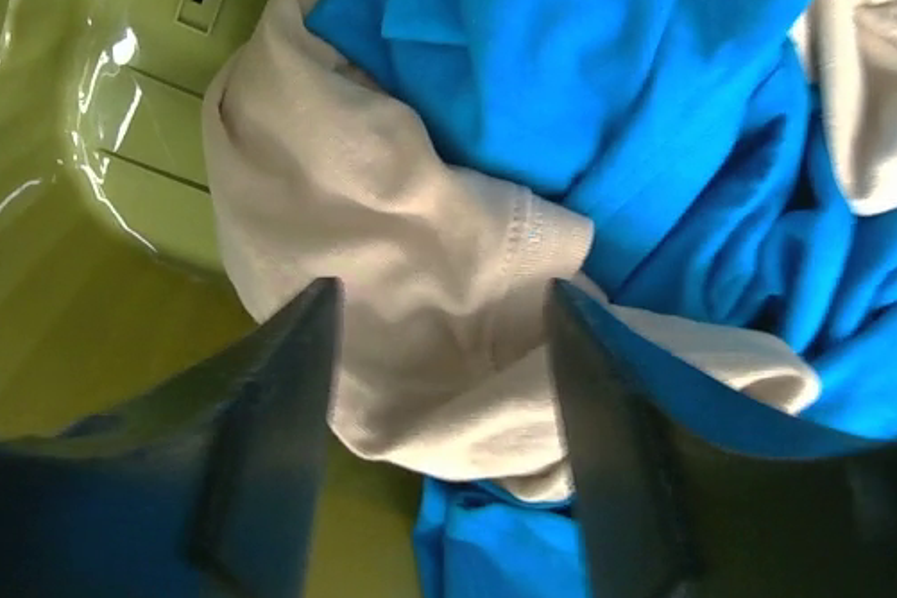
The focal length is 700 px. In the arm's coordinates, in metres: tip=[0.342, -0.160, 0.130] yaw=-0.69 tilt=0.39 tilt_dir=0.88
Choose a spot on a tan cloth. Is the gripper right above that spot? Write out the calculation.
Tan cloth: at (332, 185)
Going straight down, the gripper lands at: (441, 249)
Gap right in the picture: about -0.027 m
Gap up in the picture: about 0.011 m
Picture right, in the arm's axes = (cos(yaw), sin(yaw)) = (cos(-0.69), sin(-0.69)) = (0.771, -0.637)
Picture up, in the arm's axes = (-sin(yaw), cos(yaw)) = (0.637, 0.771)
Move = gap right * picture right + gap up * picture up = -0.027 * (0.771, -0.637) + 0.011 * (0.637, 0.771) = (-0.014, 0.026) m
New position = tip + move = (0.342, -0.160) + (-0.014, 0.026) = (0.328, -0.134) m
Distance to move = sqrt((-0.014)^2 + 0.026^2) = 0.030 m
Lined up (within 0.02 m)? 0.030 >= 0.02, so no
